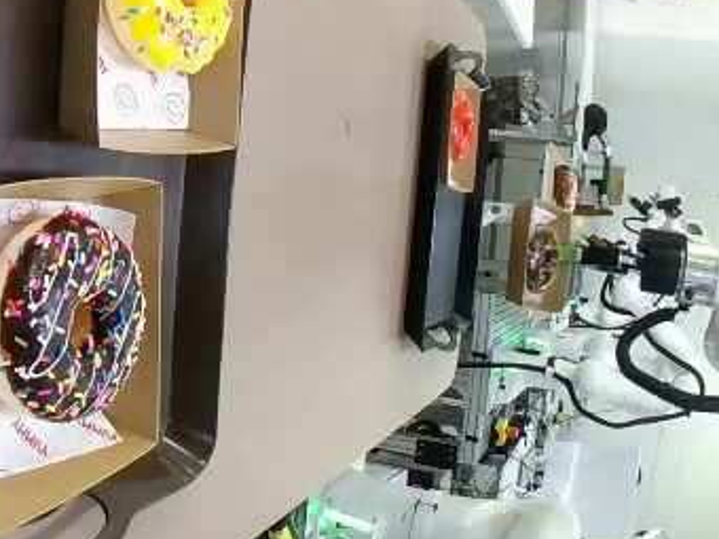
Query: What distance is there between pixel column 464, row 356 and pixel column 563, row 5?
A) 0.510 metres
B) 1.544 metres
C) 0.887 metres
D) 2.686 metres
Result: D)
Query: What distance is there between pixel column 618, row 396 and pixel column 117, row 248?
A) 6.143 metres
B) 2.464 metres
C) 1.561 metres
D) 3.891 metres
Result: B)
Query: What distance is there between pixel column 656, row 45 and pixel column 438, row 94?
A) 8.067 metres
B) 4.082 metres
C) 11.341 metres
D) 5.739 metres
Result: B)
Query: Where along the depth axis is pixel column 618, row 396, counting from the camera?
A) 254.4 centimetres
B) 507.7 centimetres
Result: A)
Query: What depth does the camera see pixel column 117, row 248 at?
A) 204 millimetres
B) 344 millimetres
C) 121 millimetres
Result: B)
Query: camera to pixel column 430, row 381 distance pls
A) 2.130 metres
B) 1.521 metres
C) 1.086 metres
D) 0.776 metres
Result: C)
